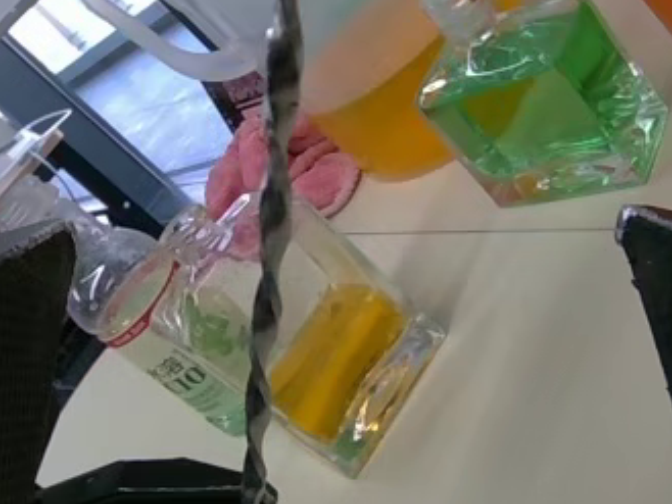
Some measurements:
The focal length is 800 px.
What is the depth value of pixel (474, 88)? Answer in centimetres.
39.0 centimetres

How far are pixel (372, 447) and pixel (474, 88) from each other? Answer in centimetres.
18.0 centimetres

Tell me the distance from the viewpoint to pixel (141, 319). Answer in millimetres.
431 millimetres

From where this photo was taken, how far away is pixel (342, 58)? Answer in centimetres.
50.6 centimetres

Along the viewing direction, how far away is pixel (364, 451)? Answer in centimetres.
39.3 centimetres

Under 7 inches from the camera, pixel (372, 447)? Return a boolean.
false

